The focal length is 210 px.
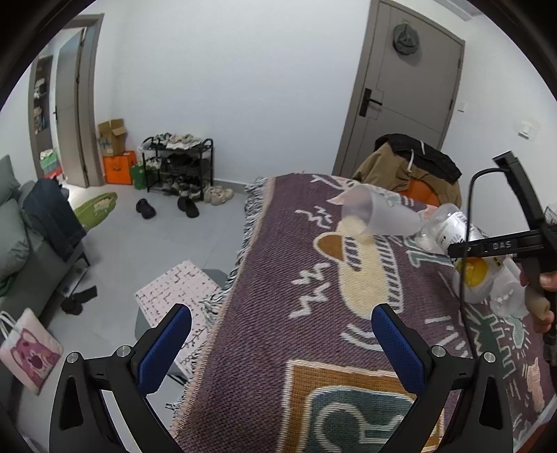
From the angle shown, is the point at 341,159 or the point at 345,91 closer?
the point at 345,91

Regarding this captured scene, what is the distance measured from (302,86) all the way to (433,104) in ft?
3.597

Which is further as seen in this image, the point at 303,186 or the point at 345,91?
the point at 345,91

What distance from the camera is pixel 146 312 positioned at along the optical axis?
1.604ft

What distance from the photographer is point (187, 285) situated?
0.587 m

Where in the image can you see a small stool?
[177,299]

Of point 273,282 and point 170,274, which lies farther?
point 170,274

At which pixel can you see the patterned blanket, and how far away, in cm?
(279, 278), 26.0 cm

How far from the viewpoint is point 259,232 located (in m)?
0.339

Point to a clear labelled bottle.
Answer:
(452, 228)

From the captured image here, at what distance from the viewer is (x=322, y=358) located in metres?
0.187

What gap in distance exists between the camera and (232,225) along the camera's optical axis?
5.116 feet

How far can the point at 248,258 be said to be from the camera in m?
0.296

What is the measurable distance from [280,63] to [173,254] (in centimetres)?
155.2

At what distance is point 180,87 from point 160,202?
102.8 cm

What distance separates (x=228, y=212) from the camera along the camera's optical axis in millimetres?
1679

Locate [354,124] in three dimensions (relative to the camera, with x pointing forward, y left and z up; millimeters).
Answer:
(1407, -573, 905)

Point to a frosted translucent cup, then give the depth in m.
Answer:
(378, 216), 0.324 m

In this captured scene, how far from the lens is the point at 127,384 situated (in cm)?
4.6

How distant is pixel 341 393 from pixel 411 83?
191.3 centimetres

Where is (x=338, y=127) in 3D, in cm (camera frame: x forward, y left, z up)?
(144.8, -45.1, 89.3)
